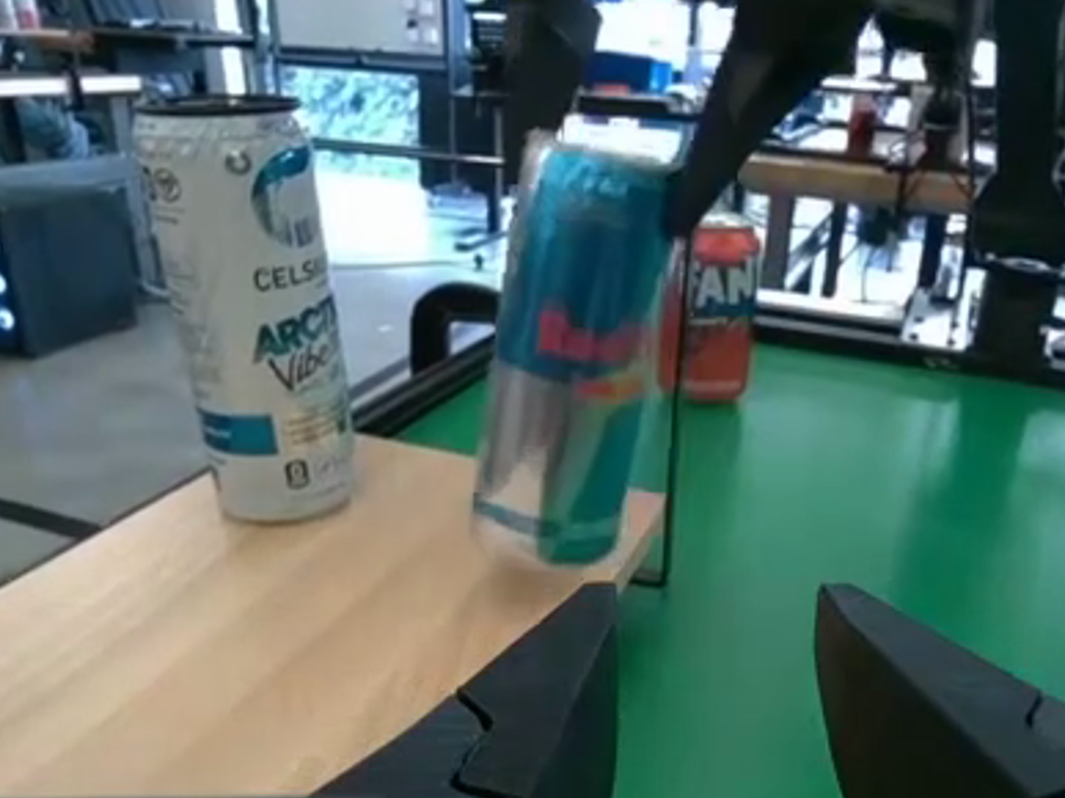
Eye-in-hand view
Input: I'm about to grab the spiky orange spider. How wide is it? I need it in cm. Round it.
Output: No spiky orange spider in view, so I can't say.
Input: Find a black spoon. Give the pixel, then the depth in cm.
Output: No black spoon in view, so I can't say.
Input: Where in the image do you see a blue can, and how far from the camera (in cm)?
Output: (568, 353), 28 cm
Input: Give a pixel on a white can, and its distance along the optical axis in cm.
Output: (265, 306), 32 cm
